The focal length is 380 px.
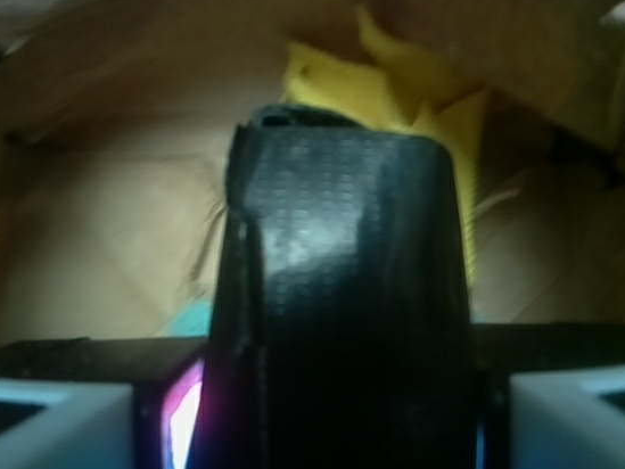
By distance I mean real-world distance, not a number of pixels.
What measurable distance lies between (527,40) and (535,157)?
77 millimetres

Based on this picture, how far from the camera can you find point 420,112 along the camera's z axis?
0.14 meters

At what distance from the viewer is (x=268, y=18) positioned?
134mm

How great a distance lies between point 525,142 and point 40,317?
0.22 m

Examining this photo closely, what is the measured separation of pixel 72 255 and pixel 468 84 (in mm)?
182

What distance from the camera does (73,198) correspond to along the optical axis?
16.7 cm

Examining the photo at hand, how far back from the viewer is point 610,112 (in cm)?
8.5

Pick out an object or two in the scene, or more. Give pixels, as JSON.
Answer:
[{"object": "black box", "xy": [345, 268]}]

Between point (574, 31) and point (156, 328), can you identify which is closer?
point (574, 31)

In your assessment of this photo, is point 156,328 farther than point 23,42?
Yes

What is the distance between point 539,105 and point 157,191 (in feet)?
0.49

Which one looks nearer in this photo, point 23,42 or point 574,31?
point 574,31

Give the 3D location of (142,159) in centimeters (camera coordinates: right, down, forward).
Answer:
(-7.8, -3.4, 17.0)

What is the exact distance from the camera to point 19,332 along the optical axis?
0.519 feet

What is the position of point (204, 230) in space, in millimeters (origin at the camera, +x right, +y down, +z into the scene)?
(-48, -2, 164)

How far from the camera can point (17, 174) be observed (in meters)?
0.17

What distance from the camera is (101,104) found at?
16.4 cm

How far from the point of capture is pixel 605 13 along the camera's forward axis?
2.60 inches
